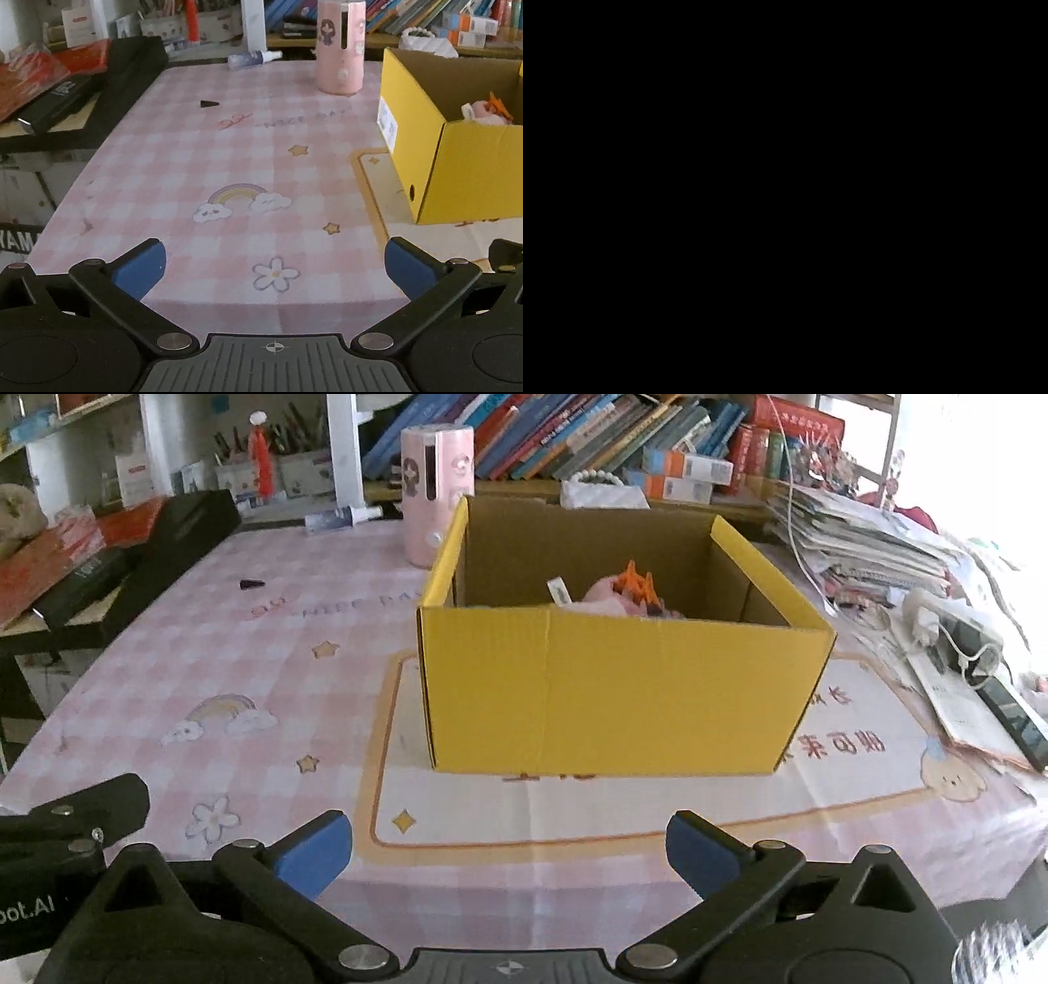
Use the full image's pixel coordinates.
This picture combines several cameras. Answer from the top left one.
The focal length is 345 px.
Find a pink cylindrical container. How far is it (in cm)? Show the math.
Position in the image: (340, 46)
Endpoints: (315, 45), (364, 47)
Size in pixels = √((364 − 315)² + (47 − 45)²) = 49 px
True size ≈ 8.3 cm
Distance from the camera = focal length × true size ÷ size in pixels = 345 × 8.3 ÷ 49 = 58.4 cm
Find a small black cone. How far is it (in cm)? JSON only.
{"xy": [209, 104], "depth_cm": 56.4}
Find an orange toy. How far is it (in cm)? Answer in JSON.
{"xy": [498, 108], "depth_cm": 36.7}
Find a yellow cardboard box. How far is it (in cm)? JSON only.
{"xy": [501, 163], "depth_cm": 27.3}
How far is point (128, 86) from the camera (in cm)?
58.7
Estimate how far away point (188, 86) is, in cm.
64.7
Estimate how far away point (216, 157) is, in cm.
43.7
